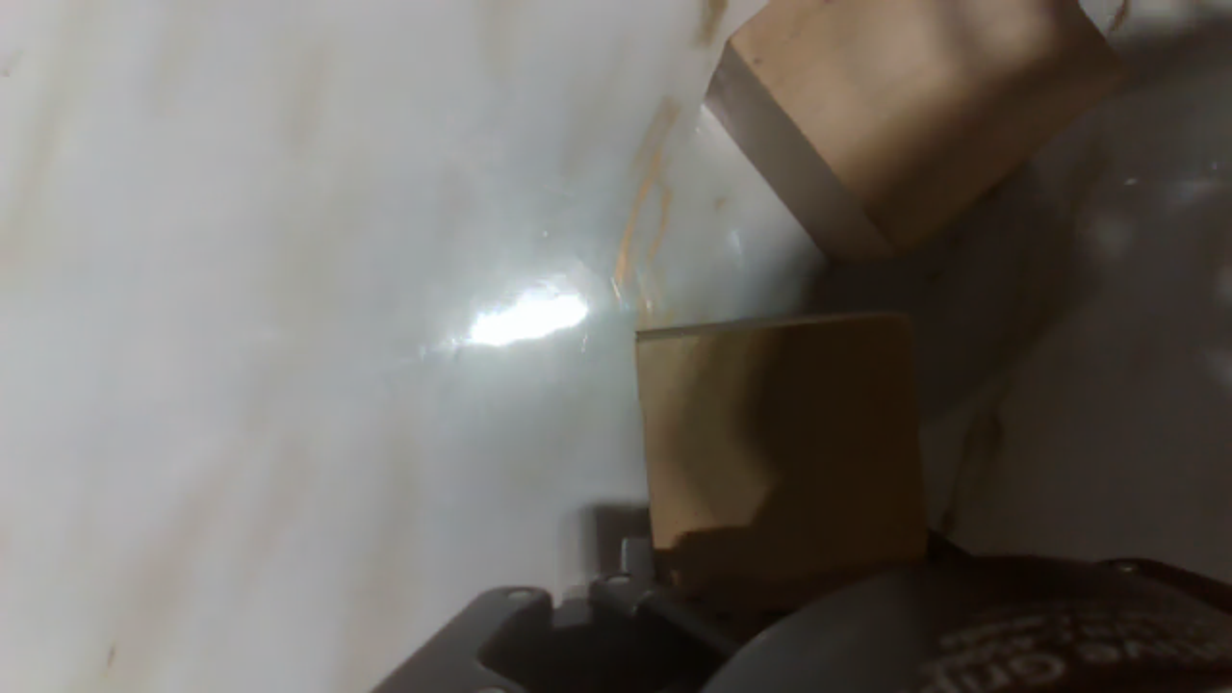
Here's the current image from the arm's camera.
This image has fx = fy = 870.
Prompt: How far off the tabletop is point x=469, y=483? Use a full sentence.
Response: Measured up from the tabletop, point x=469, y=483 is at 0.0 inches.

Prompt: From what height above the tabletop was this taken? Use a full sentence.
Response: The camera is 9.5 inches above the tabletop.

